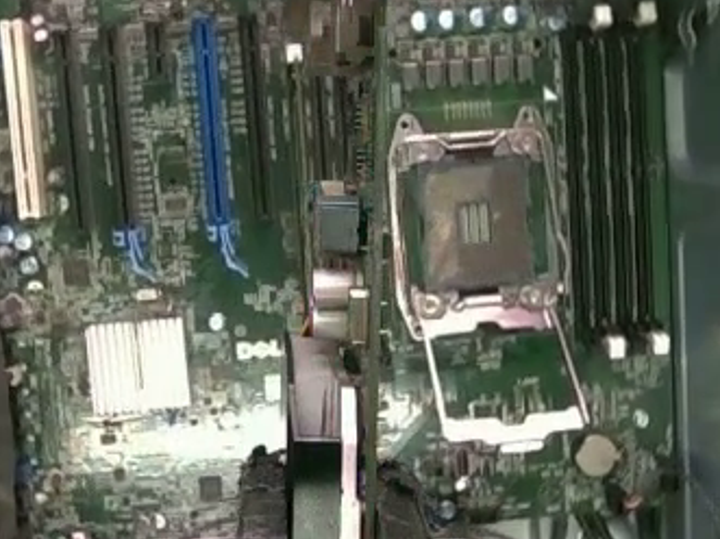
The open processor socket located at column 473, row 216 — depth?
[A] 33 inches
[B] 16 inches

B

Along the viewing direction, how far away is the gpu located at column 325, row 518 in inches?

5 inches

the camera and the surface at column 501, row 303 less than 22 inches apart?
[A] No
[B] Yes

B

